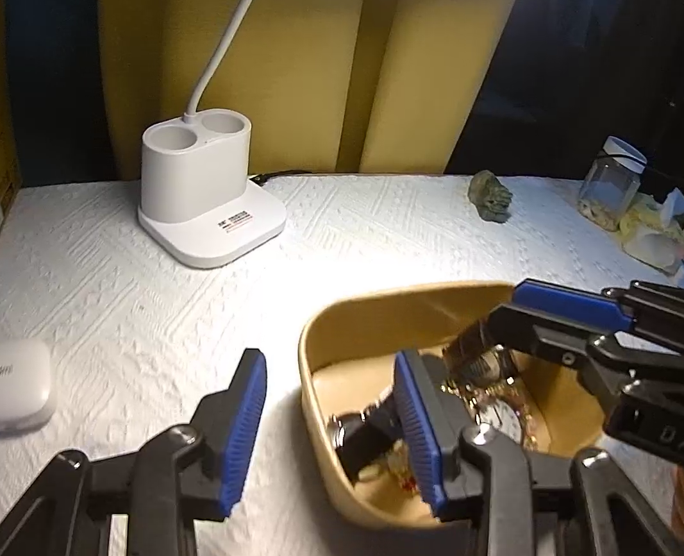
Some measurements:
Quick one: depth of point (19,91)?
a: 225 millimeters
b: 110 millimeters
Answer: a
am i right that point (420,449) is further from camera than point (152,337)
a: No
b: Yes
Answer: a
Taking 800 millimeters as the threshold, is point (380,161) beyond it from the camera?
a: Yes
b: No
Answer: b
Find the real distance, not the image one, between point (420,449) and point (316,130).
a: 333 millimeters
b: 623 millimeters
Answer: a
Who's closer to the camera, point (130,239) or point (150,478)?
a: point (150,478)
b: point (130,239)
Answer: a
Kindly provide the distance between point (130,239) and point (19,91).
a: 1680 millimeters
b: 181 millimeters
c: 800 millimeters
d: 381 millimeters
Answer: b
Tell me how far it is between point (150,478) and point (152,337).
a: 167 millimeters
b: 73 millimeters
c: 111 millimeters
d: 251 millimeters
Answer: a
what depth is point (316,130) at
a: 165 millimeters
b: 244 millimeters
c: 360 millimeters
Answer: c
